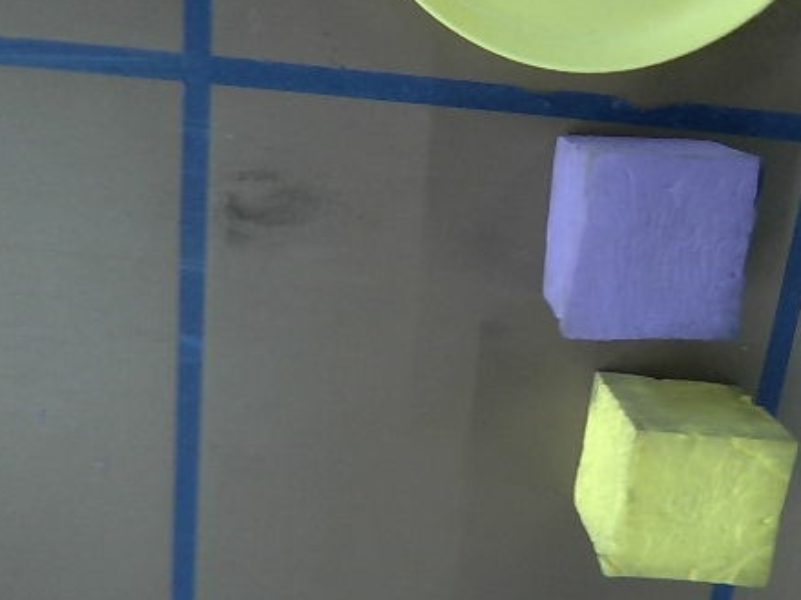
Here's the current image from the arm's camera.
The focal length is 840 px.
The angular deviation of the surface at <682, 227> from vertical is 85 deg.
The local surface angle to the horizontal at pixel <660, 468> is 1 deg.
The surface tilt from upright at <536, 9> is 72 deg.
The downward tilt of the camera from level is 76 deg.
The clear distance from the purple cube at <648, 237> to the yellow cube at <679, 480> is 3.1 centimetres.
